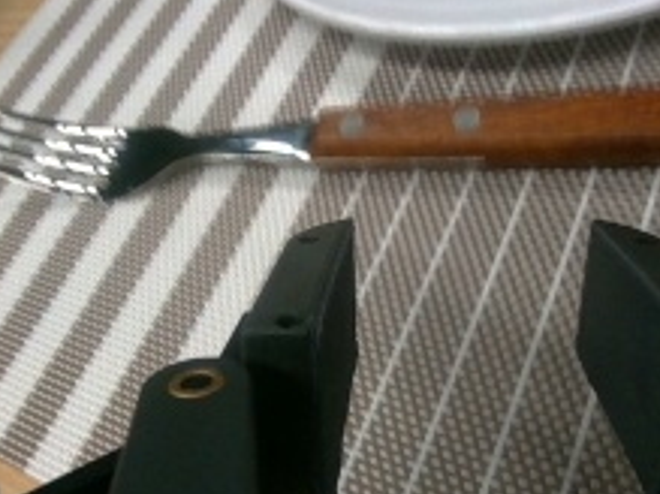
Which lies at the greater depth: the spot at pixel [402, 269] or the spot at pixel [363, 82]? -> the spot at pixel [363, 82]
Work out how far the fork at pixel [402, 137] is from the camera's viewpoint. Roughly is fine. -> approx. 15 centimetres
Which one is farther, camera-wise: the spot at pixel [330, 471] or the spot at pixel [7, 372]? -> the spot at pixel [7, 372]
